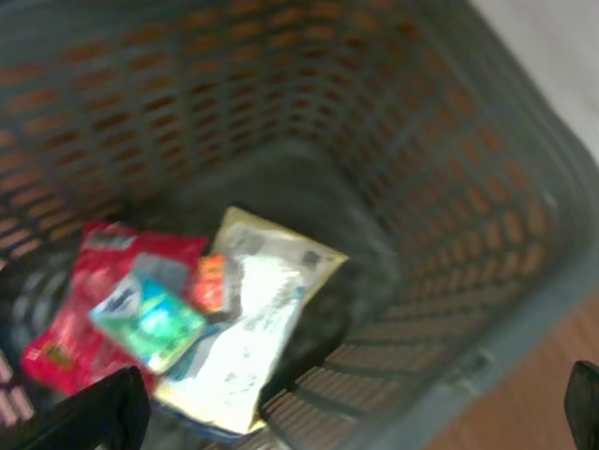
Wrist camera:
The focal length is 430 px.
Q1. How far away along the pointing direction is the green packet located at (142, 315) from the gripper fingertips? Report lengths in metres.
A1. The green packet located at (142, 315): 0.201 m.

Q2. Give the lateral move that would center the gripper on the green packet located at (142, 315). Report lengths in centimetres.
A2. I'd say 17.2 cm to the left.

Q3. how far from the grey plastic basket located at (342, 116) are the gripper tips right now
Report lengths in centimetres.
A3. The gap is 37.7 cm.

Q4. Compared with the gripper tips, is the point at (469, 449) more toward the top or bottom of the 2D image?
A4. The point at (469, 449) is nearer the bottom of the 2D image than the gripper tips.

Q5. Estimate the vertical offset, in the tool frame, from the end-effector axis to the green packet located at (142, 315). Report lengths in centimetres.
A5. Move the gripper 13.0 cm down.

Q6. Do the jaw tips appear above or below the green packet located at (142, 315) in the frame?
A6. The jaw tips appear below the green packet located at (142, 315) in the frame.

